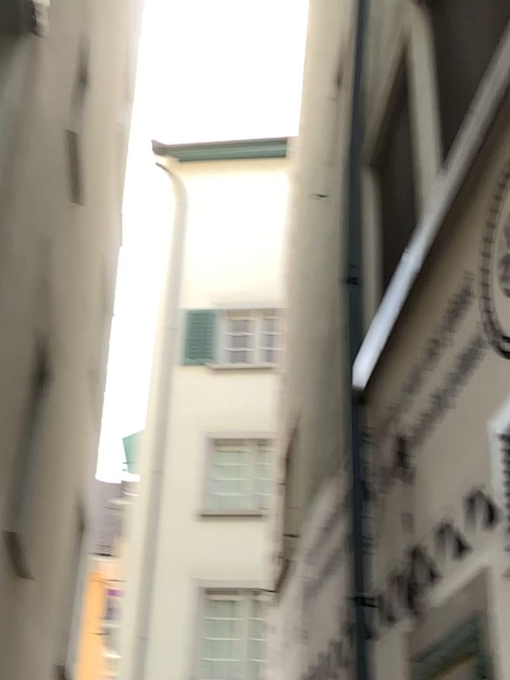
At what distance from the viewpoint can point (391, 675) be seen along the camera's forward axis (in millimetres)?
4681

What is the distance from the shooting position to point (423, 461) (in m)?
4.38

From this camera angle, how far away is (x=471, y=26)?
161 inches

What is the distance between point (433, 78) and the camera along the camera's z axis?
4.68 m

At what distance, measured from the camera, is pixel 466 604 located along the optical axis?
3654 mm

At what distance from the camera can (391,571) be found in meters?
4.90

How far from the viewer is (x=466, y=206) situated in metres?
3.86
